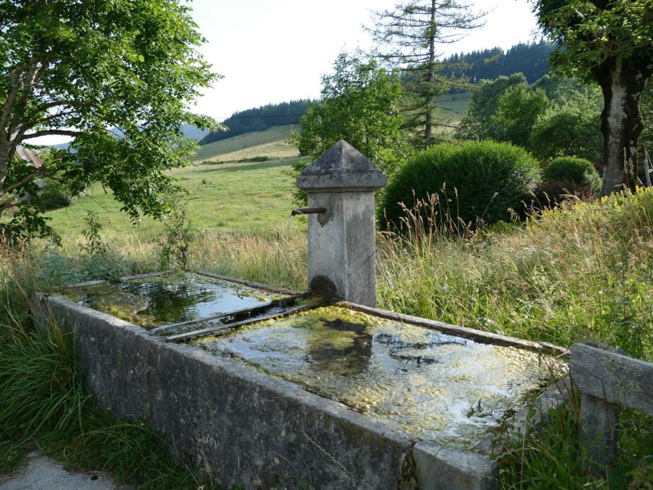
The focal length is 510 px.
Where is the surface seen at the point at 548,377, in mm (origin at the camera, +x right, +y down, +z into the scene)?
(1160, 692, 2651)

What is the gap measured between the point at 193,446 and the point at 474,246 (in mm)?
4078

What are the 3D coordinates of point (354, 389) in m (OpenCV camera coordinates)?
(0.14, 0.74, 2.59)

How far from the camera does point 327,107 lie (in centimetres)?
1488

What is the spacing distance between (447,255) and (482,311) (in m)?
1.41

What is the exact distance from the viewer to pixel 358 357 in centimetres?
304

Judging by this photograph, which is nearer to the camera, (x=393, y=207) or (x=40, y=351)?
(x=40, y=351)

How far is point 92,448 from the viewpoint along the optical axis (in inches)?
138

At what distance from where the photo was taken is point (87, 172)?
9280 mm

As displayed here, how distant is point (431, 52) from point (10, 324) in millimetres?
23222

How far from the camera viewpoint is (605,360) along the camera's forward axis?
5.74 feet

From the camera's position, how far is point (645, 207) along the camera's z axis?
6.19 meters

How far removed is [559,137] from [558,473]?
33611mm

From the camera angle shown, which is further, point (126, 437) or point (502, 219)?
point (502, 219)

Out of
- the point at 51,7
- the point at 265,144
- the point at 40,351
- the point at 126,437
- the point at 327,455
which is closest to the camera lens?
the point at 327,455

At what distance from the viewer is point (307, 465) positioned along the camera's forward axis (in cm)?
230

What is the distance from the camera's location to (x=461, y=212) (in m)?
10.1

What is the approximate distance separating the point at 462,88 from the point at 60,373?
2409 cm

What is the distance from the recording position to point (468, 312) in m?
4.53

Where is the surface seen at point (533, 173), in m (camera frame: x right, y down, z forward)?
(4.21, -1.46, 10.34)

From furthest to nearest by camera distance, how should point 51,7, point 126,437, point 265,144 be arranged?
1. point 265,144
2. point 51,7
3. point 126,437

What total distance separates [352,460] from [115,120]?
7906 mm

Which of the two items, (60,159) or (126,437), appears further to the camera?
(60,159)
